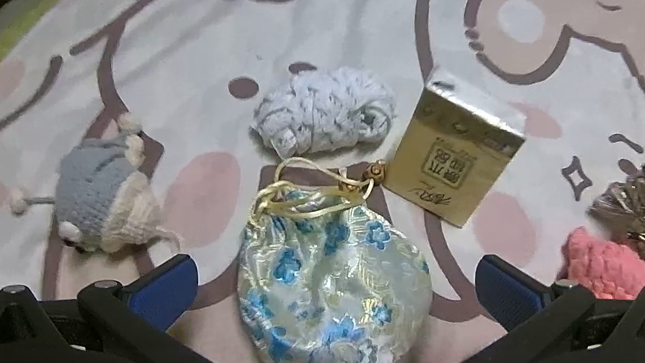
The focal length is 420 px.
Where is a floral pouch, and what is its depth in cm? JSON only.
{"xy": [332, 287], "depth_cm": 18.5}
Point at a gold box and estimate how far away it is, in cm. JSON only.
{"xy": [461, 136], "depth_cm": 19.4}
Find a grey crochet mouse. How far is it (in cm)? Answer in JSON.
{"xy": [106, 208], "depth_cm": 17.8}
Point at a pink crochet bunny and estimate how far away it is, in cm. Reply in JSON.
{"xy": [608, 269], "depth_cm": 18.6}
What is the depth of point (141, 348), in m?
0.067
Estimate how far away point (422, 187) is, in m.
0.226
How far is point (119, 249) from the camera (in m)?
0.205
